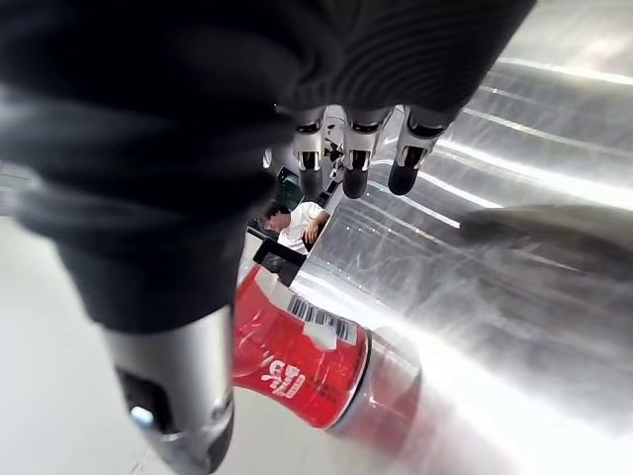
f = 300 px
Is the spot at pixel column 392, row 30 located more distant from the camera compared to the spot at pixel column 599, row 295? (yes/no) no
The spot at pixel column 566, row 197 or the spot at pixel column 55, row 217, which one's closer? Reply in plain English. The spot at pixel column 55, row 217 is closer to the camera.
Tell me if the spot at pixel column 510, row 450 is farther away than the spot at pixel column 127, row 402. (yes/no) yes
